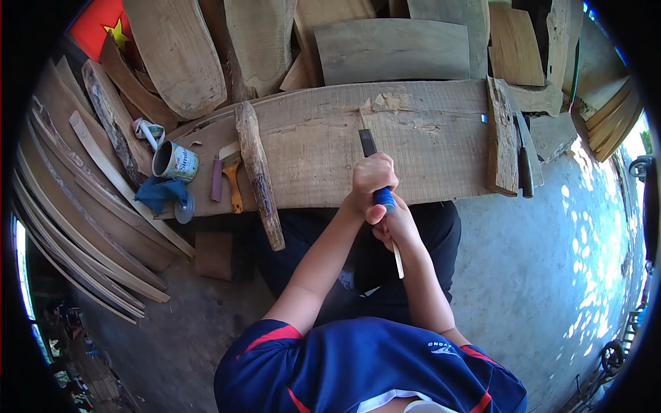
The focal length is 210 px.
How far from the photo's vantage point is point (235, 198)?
1.580 feet

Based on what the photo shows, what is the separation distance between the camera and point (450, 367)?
0.188 meters

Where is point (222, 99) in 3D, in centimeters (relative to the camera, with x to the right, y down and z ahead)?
(-35.8, -36.5, 53.5)

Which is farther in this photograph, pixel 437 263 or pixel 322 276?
pixel 437 263

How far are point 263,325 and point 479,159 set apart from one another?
0.568m

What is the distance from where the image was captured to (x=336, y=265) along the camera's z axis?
391mm

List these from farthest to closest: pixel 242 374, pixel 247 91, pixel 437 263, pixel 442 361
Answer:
pixel 247 91 → pixel 437 263 → pixel 442 361 → pixel 242 374

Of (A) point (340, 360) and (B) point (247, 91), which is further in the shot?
(B) point (247, 91)

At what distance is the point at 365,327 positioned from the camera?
0.298 meters

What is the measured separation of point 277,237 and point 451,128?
1.579ft

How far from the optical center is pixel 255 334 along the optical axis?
235mm

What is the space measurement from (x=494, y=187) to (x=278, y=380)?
52.7cm

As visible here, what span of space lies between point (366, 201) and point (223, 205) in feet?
1.251

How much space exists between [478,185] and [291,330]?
0.489m

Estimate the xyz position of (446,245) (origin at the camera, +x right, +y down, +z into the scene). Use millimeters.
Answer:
(276, 80, 466)

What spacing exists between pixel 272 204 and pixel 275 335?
27.6 cm

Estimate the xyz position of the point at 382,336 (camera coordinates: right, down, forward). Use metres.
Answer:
(0.072, 0.183, 0.270)

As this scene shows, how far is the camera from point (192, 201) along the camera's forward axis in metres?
0.505

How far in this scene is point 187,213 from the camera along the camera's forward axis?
50.3 cm

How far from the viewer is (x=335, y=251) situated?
0.378 metres

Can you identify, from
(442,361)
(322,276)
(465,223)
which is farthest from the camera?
(465,223)

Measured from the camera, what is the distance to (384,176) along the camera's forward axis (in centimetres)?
28.5
